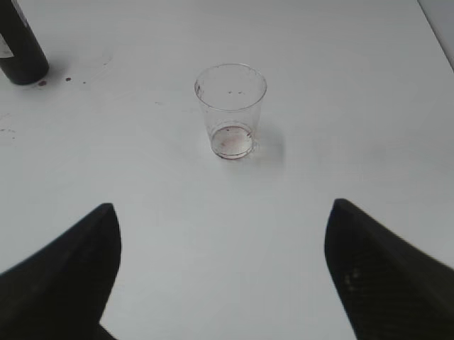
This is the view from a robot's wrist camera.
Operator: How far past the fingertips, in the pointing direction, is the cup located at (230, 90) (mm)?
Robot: 292 millimetres
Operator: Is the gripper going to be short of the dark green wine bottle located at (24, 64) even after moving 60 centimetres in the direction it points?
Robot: no
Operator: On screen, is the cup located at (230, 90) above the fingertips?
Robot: yes
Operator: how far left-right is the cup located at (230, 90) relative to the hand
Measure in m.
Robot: 0.012 metres to the right
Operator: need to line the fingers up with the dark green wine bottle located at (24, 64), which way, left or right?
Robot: left
